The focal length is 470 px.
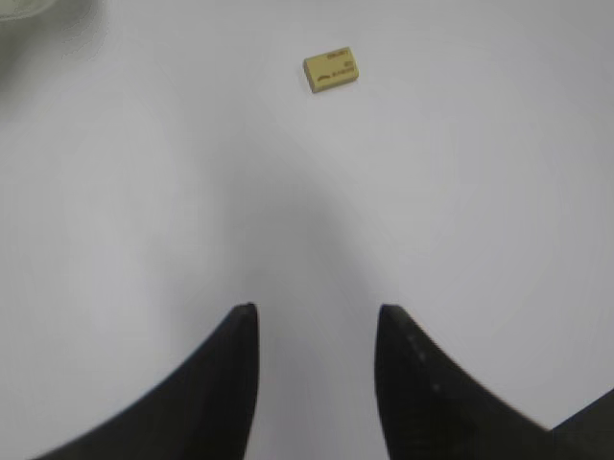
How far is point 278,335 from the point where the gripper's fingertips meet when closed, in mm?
178

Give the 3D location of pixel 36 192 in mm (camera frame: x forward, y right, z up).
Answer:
(273, -154, 12)

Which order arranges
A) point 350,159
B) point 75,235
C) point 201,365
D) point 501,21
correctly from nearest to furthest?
point 201,365 → point 75,235 → point 350,159 → point 501,21

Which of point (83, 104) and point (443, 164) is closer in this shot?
point (83, 104)

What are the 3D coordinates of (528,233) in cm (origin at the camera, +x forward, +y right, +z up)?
(32.9, 15.4, -1.5)

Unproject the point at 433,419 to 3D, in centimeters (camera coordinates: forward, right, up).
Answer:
(7.2, 1.9, -3.1)

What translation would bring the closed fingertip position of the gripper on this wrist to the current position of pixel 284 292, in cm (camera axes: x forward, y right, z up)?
(17.4, -1.6, -1.8)

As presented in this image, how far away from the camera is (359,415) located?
29.7 centimetres

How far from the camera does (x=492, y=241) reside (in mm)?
324

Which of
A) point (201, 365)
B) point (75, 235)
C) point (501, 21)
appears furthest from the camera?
point (501, 21)

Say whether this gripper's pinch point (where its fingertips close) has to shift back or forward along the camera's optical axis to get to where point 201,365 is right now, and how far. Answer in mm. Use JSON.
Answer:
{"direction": "back", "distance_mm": 33}

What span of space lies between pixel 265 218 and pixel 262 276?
36 millimetres

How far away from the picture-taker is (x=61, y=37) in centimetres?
28.3

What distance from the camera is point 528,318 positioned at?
0.324 m

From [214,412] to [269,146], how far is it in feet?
0.780

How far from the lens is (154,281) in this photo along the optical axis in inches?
11.05

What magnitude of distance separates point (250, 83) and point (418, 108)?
11.4cm

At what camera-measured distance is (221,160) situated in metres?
0.294

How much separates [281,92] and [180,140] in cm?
7.1

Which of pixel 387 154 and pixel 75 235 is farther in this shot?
pixel 387 154

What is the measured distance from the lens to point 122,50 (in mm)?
289

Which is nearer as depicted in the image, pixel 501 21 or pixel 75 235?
pixel 75 235

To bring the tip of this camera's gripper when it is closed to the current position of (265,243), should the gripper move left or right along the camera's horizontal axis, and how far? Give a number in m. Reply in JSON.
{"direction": "left", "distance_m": 0.028}

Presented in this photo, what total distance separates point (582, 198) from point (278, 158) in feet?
0.720

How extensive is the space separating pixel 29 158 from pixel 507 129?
1.006 ft

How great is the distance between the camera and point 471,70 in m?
0.332

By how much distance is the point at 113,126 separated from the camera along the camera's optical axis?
0.932 ft
